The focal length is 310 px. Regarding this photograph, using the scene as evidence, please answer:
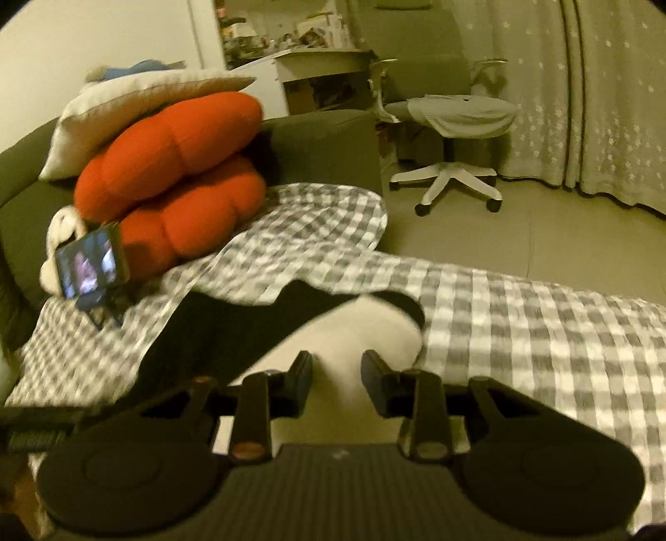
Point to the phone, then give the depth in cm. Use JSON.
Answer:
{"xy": [91, 261], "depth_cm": 32.2}

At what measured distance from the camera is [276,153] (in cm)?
54.8

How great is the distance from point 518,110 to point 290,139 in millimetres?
1045

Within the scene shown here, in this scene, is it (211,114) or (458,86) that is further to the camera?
(458,86)

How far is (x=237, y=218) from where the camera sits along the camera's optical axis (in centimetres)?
46.8

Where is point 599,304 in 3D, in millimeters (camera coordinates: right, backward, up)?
(265, -236, -17)

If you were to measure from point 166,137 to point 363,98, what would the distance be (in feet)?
5.24

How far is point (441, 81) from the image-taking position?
118.6 cm

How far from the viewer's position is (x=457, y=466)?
5.2 centimetres

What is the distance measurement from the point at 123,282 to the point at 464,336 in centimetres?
39.3

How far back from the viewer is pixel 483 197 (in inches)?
52.83

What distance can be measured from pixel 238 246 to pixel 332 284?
0.18m

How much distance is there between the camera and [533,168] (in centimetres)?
136.0

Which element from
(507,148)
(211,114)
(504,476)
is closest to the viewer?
(504,476)

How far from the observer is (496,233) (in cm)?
109.1

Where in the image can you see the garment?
(354, 328)

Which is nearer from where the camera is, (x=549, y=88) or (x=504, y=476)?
(x=504, y=476)

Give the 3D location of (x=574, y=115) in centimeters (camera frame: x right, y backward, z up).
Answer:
(115.9, -102.8, 85.3)

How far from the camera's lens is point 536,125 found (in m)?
1.21
